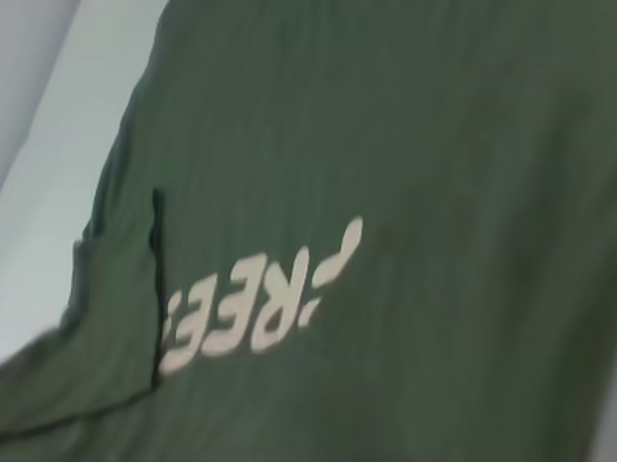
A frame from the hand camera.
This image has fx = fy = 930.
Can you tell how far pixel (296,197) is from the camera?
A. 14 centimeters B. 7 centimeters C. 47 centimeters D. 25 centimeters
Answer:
C
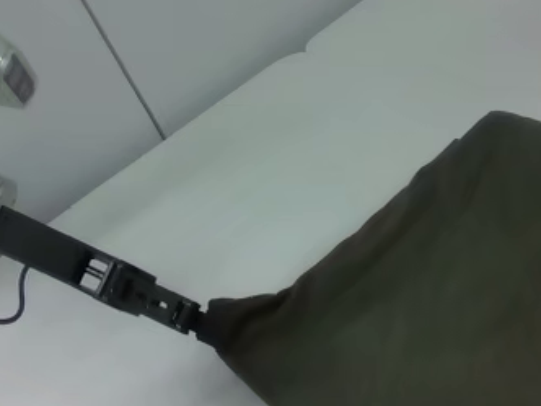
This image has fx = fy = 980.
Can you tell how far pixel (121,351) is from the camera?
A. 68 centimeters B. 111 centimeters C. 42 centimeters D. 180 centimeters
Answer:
A
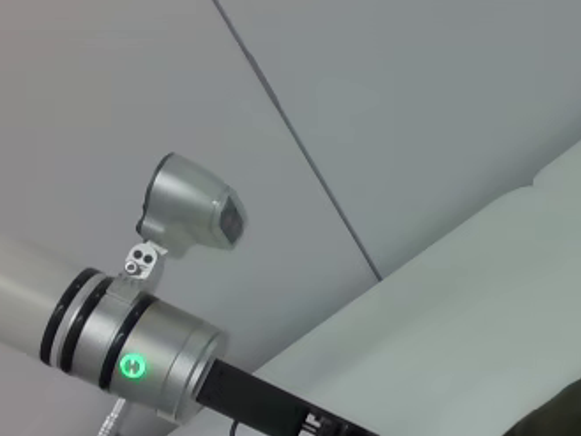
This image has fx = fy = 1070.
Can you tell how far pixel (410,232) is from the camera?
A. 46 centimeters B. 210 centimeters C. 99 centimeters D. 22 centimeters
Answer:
C
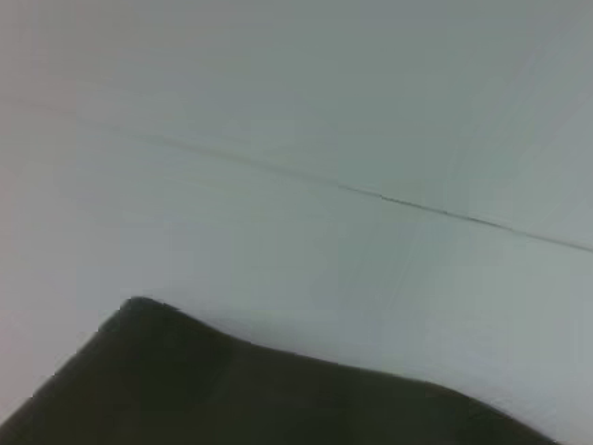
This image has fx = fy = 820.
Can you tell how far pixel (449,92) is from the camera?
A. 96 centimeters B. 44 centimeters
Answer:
B
